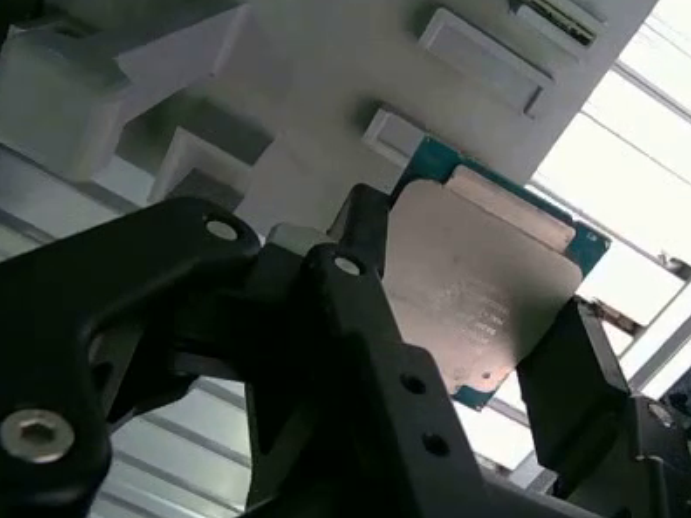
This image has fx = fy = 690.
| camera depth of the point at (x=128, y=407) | 10.1 cm |
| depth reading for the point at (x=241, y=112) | 31.9 cm |
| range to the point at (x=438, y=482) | 6.9 cm |
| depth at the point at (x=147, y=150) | 33.5 cm |
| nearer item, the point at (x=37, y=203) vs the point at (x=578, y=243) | the point at (x=578, y=243) |
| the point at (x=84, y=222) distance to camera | 36.2 cm |
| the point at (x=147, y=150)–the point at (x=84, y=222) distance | 5.7 cm |
